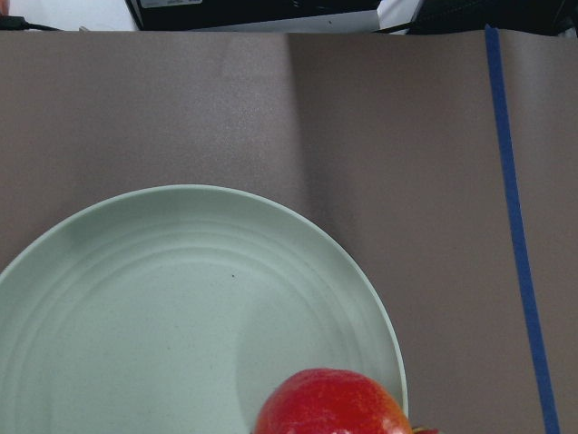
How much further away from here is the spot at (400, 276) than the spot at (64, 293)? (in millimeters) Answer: 42mm
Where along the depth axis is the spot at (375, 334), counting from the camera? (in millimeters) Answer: 233mm
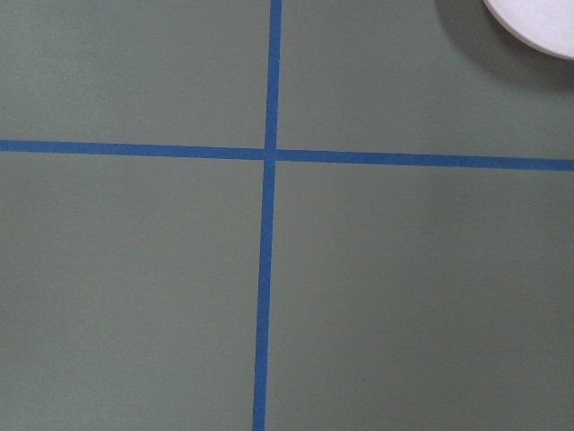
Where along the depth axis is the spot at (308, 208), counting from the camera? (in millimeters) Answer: 357mm
